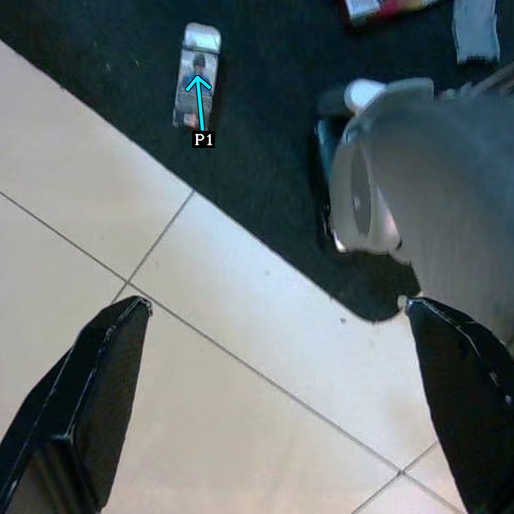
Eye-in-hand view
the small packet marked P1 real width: 0.052 m.
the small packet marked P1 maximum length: 0.129 m.
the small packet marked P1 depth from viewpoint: 0.561 m.
